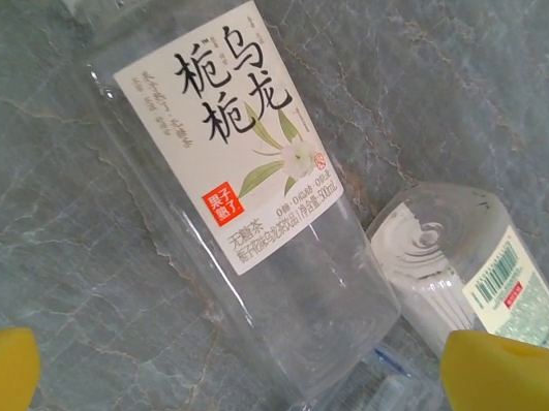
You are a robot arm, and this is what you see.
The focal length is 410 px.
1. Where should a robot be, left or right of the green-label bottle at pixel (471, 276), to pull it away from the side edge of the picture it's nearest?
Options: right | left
left
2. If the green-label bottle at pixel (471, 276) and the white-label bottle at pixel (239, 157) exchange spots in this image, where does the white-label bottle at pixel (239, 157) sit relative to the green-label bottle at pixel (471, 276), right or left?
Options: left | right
right
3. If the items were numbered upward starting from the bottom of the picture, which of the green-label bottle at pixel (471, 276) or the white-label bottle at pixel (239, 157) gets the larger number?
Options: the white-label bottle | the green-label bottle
the white-label bottle
